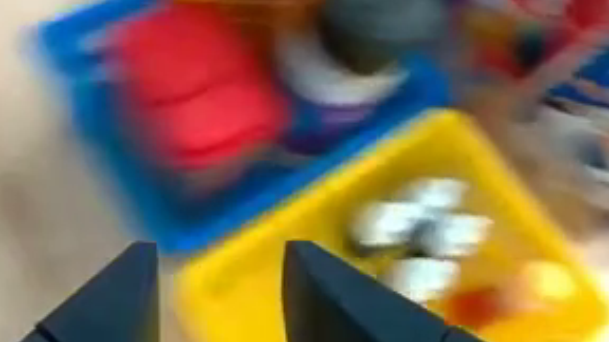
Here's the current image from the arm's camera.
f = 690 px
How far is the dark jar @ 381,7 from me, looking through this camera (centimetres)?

The depth is 25.9 centimetres.

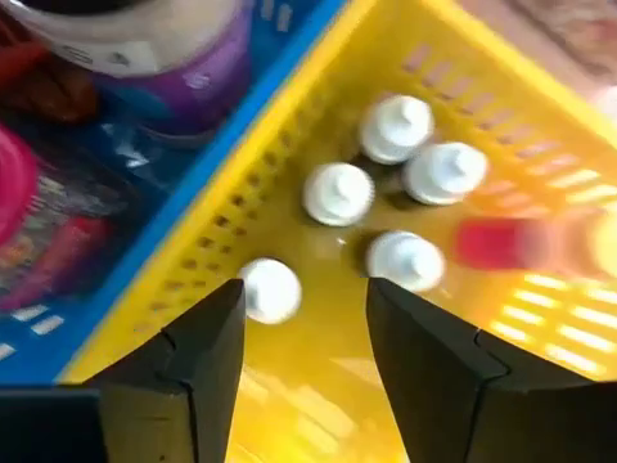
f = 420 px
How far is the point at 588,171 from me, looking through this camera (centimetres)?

The depth is 11.7 centimetres.

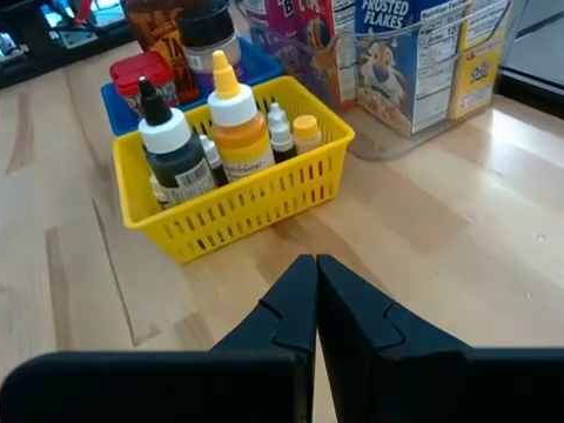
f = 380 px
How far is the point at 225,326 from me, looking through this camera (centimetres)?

The depth is 22.8 centimetres.

